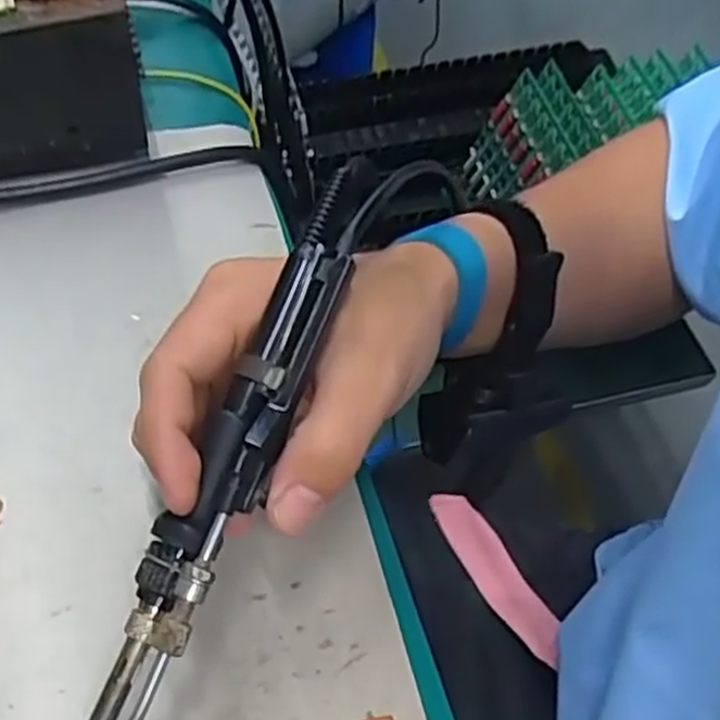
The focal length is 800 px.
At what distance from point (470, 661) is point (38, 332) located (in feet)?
1.057

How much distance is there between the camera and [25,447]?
12.24 inches

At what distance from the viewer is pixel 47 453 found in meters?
0.311

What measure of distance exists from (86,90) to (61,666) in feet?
0.811

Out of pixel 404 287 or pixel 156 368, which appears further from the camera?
pixel 404 287

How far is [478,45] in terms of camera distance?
2.630 m

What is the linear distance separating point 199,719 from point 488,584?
287 mm

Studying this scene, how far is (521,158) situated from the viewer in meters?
0.712

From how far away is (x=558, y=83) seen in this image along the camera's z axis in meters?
0.730

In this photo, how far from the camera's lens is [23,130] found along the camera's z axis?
1.213ft

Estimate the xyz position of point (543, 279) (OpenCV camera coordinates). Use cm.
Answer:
(7.2, -2.9, 35.9)

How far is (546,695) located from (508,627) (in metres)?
0.048

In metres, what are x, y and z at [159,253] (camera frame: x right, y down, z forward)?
(-0.096, -0.047, 0.381)

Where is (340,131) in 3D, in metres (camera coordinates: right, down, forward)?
(-0.028, -0.215, 0.863)

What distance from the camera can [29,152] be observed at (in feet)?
1.239

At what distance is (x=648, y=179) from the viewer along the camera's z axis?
41.8 cm

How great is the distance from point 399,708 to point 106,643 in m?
0.110

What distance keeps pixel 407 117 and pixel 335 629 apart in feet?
2.228

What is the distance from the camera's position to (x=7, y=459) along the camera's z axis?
307 millimetres
